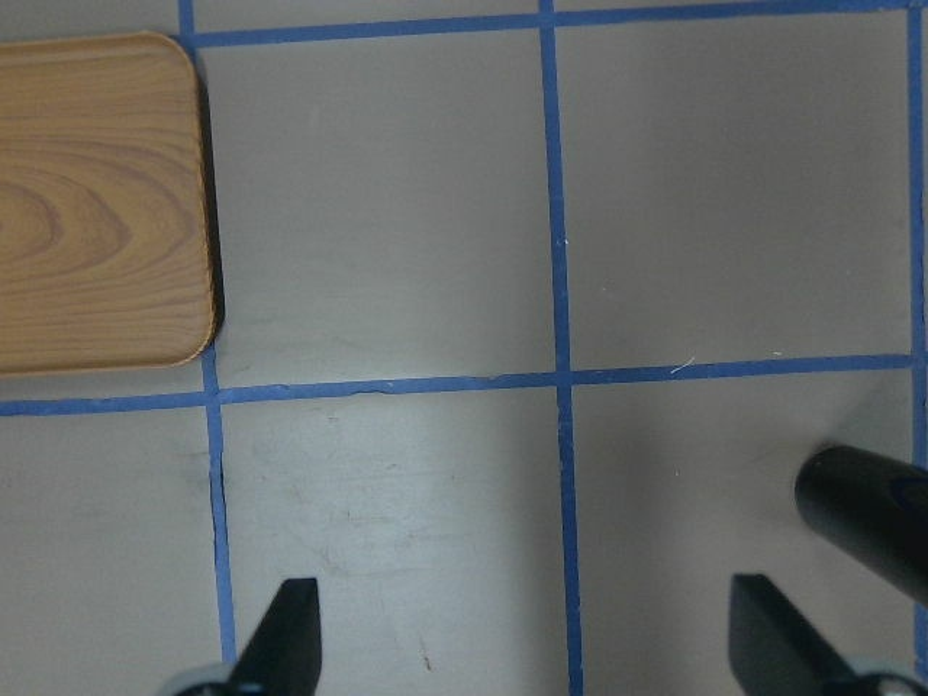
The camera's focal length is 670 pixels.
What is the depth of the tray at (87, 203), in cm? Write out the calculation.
Physical size ≈ 22.1 cm
Opposite edges: (94, 38), (112, 366)
Size in the image = √((112 - 94)² + (366 - 38)²) = 328 px
Distance from the camera = focal length · physical size / size in the image = 670 · 22.1 / 328 = 45.1 cm
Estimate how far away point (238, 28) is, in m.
0.448
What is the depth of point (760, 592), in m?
0.135
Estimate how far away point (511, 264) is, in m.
0.454
